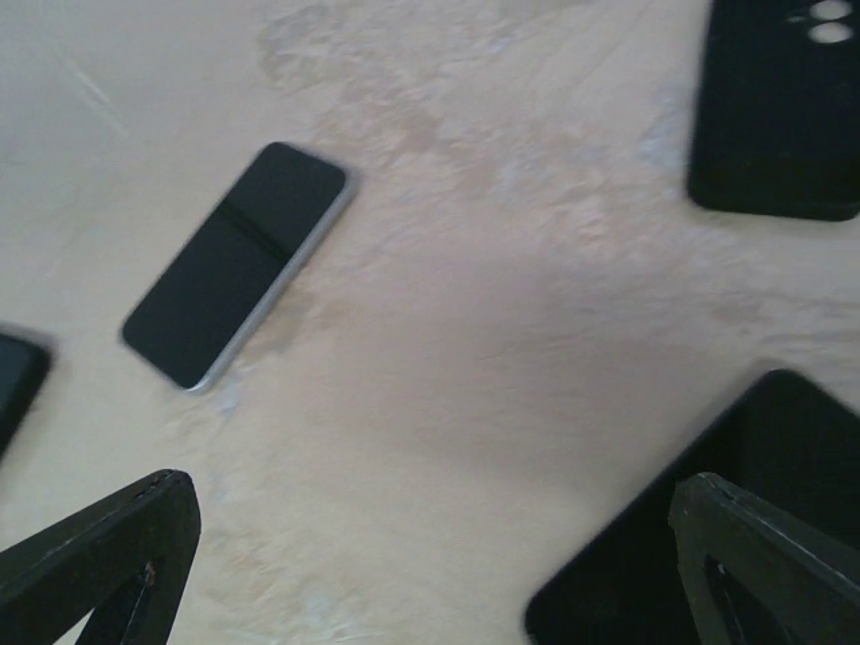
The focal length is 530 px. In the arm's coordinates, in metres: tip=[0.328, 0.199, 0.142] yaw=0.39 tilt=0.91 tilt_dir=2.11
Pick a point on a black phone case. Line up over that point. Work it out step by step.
Black phone case: at (774, 151)
Going straight down, the gripper lands at: (496, 537)
Error right in the picture ≈ 0.141 m
Error up in the picture ≈ 0.168 m
Picture right, in the arm's axes = (cos(yaw), sin(yaw)) = (cos(0.39), sin(0.39)) = (0.925, 0.380)
Picture up, in the arm's axes = (-sin(yaw), cos(yaw)) = (-0.380, 0.925)
Move = error right × picture right + error up × picture up = 0.141 × (0.925, 0.380) + 0.168 × (-0.380, 0.925) = (0.067, 0.209) m
Goal = tip + move = (0.328, 0.199) + (0.067, 0.209) = (0.395, 0.408) m
Length of the move = √(0.067² + 0.209²) = 0.219 m
Already lined up (within 0.02 m)? 0.219 ≥ 0.02, so no
